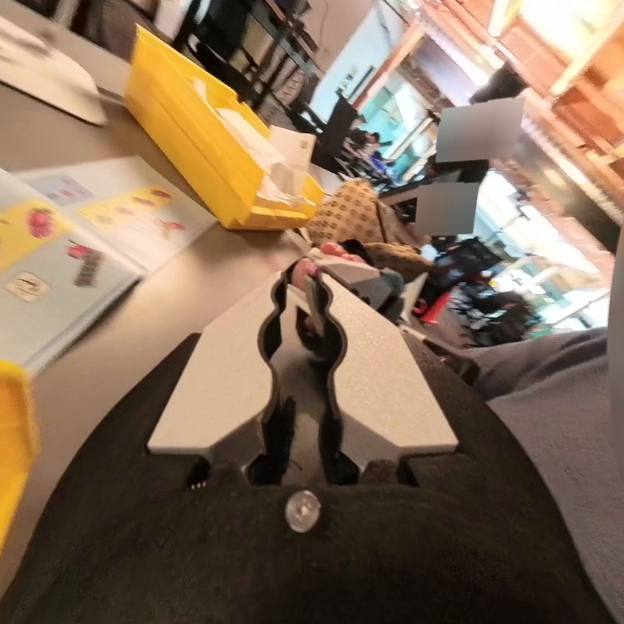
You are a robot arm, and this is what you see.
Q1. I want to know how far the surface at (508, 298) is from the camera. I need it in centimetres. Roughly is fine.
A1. Its depth is about 480 cm.

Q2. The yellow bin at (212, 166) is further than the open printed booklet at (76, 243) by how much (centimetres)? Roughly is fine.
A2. It's 19 cm farther away.

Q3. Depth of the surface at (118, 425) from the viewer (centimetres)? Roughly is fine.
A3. Looks like 7 cm.

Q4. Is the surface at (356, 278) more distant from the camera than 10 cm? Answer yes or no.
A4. yes

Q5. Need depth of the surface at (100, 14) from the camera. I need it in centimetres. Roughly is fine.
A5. It's 219 cm away.

